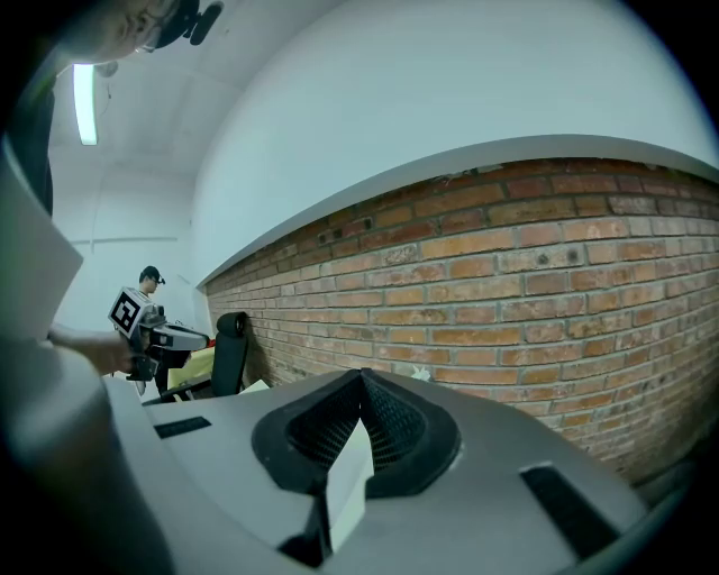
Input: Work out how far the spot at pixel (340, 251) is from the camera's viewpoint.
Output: The spot at pixel (340, 251) sits about 22.9 in away.
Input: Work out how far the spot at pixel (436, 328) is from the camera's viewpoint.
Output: The spot at pixel (436, 328) sits about 17.3 in away.
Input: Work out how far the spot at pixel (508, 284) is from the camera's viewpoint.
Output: The spot at pixel (508, 284) sits about 13.2 in away.
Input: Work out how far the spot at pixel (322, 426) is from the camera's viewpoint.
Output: The spot at pixel (322, 426) sits about 2.6 in away.
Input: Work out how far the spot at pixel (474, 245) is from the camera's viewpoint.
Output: The spot at pixel (474, 245) sits about 14.6 in away.
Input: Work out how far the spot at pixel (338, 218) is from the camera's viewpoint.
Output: The spot at pixel (338, 218) sits about 22.6 in away.
